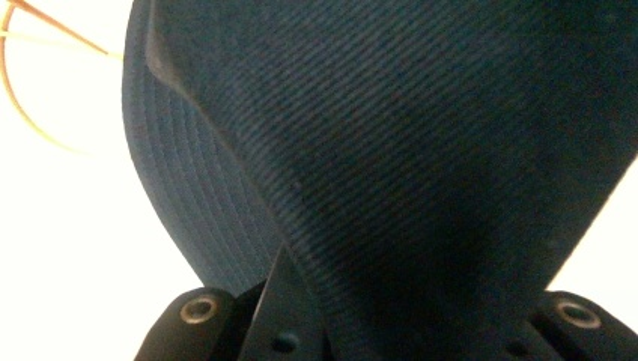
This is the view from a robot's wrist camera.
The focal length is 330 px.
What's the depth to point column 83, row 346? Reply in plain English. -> About 253 mm.
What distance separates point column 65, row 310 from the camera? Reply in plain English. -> 253 mm or so.
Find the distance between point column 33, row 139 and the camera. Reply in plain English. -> Around 249 mm.
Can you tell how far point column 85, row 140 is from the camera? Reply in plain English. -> About 249 mm.
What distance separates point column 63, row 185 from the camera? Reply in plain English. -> 251 mm from the camera.
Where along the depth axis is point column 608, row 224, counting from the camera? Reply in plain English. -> About 260 mm.
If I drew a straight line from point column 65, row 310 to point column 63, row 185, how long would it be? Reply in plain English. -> 97 mm or so.
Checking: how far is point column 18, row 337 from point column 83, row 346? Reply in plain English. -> Around 48 mm, point to point.
